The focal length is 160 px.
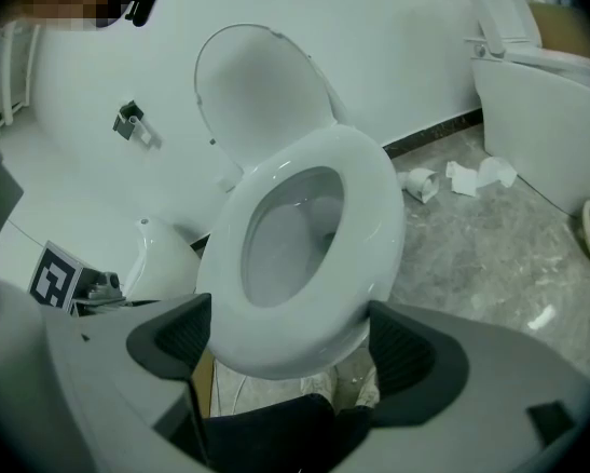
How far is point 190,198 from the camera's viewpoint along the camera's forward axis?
99.8 cm

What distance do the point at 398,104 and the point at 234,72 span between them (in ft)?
2.286

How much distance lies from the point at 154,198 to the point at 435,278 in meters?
1.663

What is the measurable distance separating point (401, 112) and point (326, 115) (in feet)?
1.760

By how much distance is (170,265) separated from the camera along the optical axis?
959 millimetres

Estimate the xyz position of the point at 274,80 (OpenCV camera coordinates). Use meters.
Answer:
(-0.050, -0.400, 0.312)

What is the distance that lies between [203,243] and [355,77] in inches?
62.94

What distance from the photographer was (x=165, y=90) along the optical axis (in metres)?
0.477

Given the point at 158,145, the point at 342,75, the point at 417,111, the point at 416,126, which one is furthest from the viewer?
the point at 158,145

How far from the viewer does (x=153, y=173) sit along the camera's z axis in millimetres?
837

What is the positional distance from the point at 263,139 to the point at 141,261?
105.1 cm

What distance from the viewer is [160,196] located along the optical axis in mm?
983

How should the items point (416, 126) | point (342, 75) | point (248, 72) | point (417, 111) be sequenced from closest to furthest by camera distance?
point (248, 72)
point (342, 75)
point (417, 111)
point (416, 126)

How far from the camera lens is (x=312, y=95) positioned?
325mm

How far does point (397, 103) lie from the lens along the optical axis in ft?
1.740

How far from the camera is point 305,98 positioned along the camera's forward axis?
1.095 feet

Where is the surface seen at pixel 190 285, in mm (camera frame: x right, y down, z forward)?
(-776, 381, 1081)

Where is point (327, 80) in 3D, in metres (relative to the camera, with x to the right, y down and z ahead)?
(0.087, -0.394, 0.308)

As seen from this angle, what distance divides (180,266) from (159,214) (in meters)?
0.529

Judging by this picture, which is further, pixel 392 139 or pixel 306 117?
pixel 392 139

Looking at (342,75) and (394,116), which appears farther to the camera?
(394,116)

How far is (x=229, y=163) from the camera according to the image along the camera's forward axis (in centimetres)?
80.8

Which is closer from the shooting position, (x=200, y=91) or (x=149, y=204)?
(x=200, y=91)
